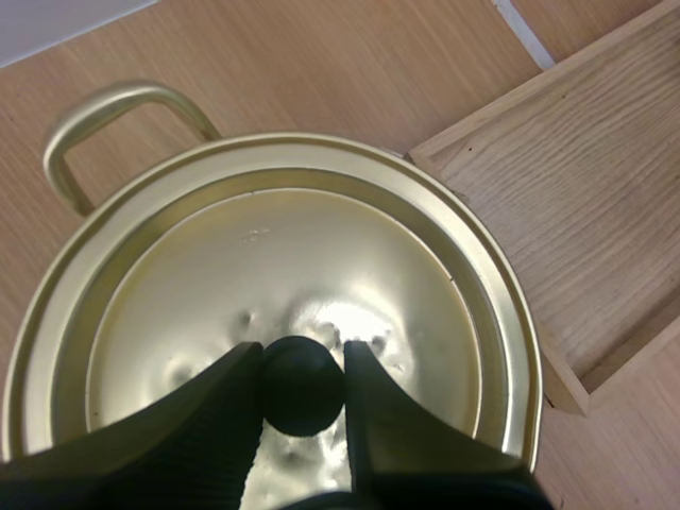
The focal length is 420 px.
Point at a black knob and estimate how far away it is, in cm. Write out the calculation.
Position in the image: (302, 387)
Opposite edges: (303, 337), (303, 437)
Size in pixels = 437 - 337 = 100 px
Real size ≈ 2.8 cm
Distance = focal length · real size / size in pixels = 420 · 2.8 / 100 = 11.8 cm
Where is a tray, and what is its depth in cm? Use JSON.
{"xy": [595, 203], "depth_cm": 24.2}
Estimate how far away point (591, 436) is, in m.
0.226
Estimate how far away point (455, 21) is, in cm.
25.8
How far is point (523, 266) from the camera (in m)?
0.228
